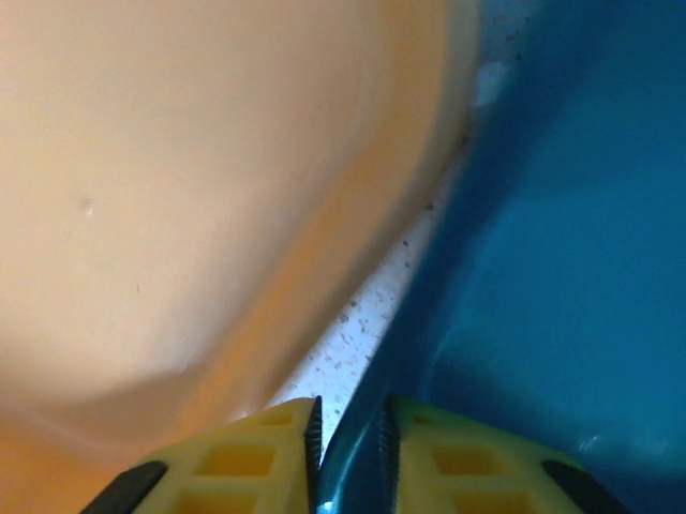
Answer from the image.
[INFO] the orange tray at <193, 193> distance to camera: 14.8 centimeters.
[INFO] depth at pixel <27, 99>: 15.7 centimeters.
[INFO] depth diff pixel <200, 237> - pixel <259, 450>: 8.1 centimeters.
